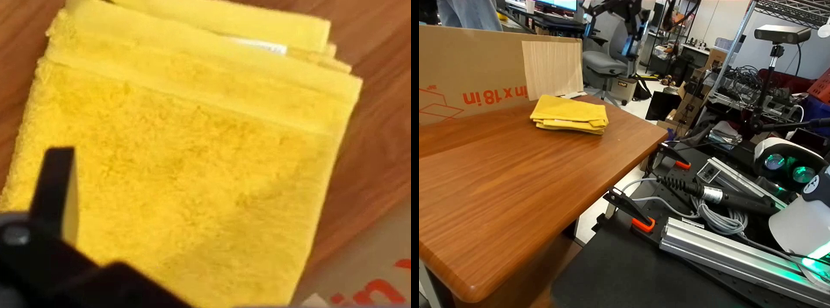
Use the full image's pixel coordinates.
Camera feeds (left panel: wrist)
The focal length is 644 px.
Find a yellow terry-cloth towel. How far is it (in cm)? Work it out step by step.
Location: (185, 155)
Edge pixels: (30, 91), (328, 184)
Apparent span = √((328 − 30)² + (184 − 91)²) = 312 px
Actual span ≈ 17.8 cm
Distance from the camera = focal length × actual span / apparent span = 644 × 17.8 / 312 = 36.7 cm
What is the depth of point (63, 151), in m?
0.151
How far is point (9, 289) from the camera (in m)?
0.107
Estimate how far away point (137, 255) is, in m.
0.370
